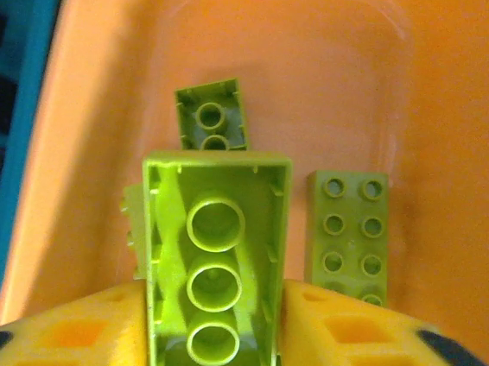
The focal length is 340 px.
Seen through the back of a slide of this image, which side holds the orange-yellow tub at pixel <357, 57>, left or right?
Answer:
left
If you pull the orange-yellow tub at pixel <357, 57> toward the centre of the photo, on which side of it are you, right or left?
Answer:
left
